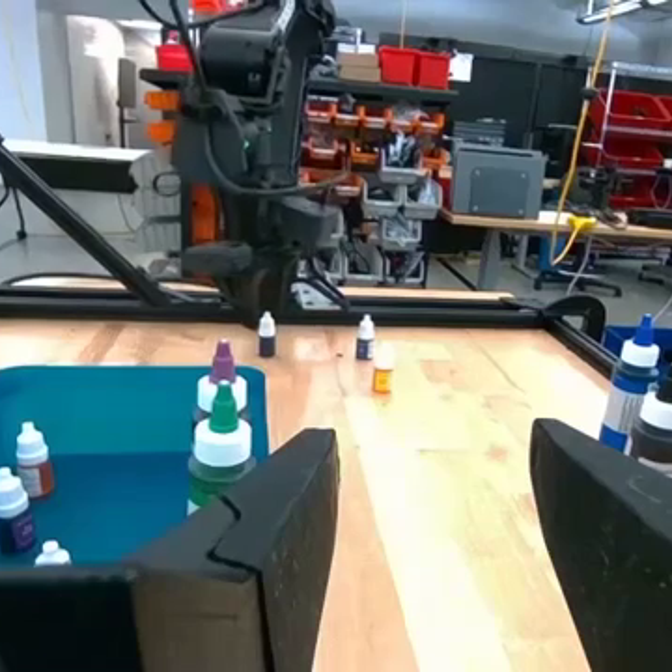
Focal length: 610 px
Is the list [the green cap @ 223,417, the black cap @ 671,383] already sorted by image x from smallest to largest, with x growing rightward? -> yes
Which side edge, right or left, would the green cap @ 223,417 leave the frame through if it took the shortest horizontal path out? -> left
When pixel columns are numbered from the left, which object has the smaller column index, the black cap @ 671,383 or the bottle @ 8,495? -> the bottle
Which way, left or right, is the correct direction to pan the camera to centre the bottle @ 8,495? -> left
